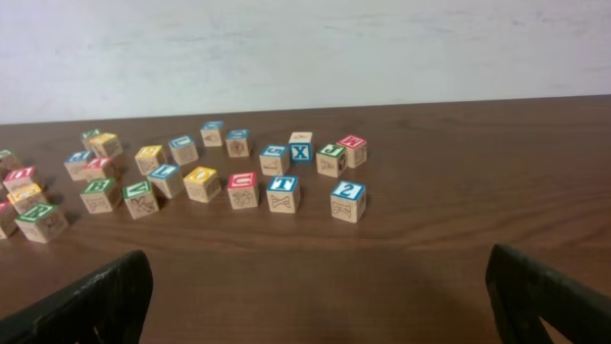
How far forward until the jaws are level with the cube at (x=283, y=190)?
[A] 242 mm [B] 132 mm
A
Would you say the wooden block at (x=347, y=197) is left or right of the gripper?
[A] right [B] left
A
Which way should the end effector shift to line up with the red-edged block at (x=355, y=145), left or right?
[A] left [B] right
B
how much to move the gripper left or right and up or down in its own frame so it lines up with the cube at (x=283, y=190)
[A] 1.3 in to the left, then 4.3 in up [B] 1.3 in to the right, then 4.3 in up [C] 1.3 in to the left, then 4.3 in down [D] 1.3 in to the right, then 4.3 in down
C
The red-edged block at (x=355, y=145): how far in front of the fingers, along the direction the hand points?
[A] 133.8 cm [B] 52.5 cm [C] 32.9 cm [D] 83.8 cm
C
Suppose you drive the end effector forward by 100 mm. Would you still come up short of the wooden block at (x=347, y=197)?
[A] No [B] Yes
B
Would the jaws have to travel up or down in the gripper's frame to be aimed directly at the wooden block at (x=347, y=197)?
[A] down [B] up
A
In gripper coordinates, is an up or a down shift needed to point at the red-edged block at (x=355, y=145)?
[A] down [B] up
A
